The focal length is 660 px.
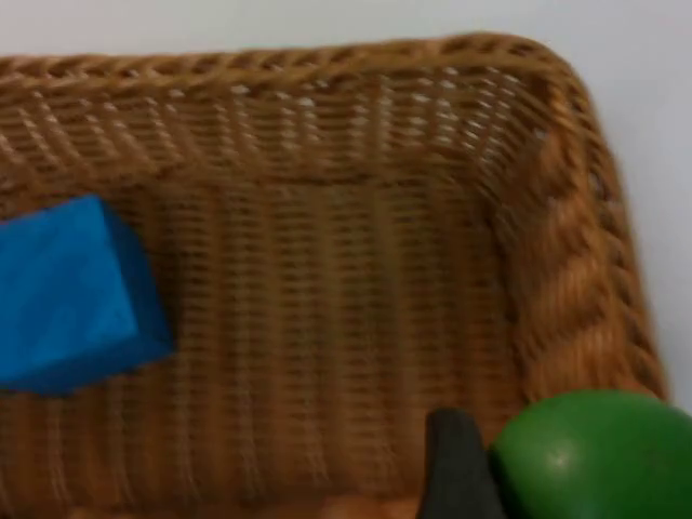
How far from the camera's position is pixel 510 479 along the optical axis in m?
0.108

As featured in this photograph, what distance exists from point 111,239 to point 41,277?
0.024 meters

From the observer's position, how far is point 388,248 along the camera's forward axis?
0.276 m

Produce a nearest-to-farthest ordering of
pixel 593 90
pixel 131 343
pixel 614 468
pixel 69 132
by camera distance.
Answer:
pixel 614 468 < pixel 131 343 < pixel 69 132 < pixel 593 90

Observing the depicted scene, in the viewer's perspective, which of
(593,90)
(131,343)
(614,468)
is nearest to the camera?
(614,468)

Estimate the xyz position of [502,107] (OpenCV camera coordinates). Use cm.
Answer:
(6.2, -6.7, 25.9)

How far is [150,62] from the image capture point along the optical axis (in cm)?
23.7

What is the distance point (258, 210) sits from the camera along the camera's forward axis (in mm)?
278

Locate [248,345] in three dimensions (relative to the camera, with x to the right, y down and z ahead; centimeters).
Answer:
(-3.9, 2.7, 26.4)

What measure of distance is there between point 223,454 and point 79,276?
0.291 feet

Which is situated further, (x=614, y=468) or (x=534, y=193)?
(x=534, y=193)

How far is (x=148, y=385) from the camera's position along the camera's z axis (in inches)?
10.19

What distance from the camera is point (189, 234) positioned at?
27.4 cm

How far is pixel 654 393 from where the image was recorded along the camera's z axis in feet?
0.699

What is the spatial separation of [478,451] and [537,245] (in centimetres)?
18.0

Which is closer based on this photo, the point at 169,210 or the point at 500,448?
the point at 500,448

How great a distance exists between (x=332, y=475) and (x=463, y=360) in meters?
0.069

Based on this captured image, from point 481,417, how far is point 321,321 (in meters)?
0.074

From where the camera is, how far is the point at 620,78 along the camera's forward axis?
0.310 m

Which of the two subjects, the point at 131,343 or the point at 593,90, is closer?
the point at 131,343

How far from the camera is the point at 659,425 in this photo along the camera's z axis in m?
0.105

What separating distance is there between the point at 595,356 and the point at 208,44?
0.708ft

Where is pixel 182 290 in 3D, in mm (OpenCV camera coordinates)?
(-66, 5, 268)
